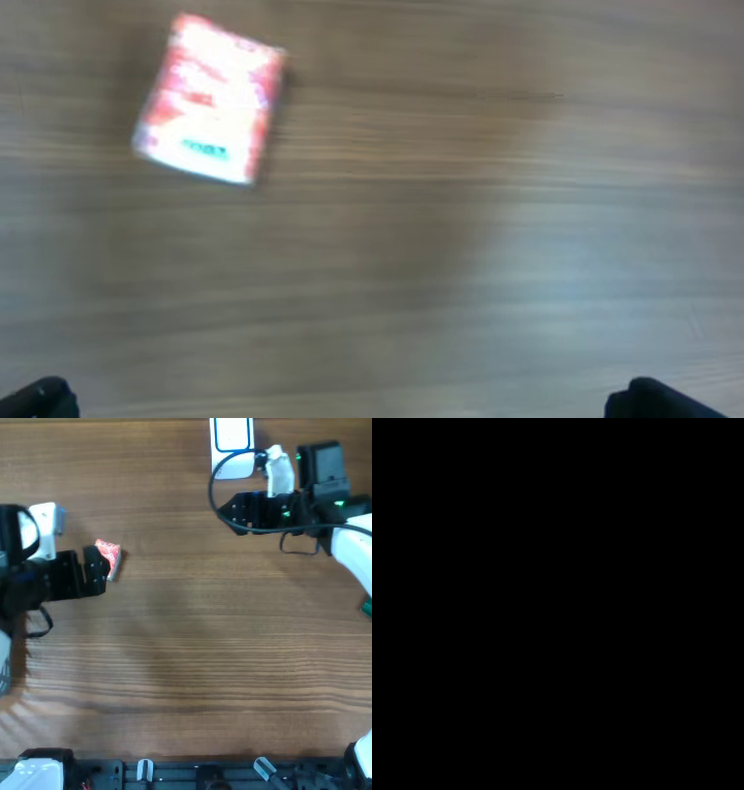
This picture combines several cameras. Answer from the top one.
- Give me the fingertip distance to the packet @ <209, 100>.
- 21.5 centimeters
